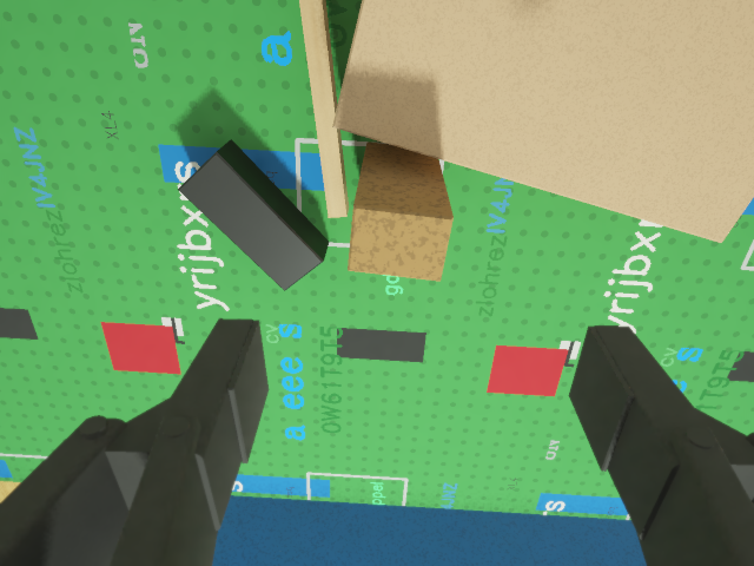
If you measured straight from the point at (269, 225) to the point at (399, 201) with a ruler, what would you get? 8.4 cm.
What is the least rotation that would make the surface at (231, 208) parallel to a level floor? 0°.
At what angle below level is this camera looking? 60°.
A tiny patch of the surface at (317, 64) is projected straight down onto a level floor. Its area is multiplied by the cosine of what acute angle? 0°.
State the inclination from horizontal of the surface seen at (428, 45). 0°.
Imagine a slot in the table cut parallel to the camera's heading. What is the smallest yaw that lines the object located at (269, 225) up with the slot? 44°.
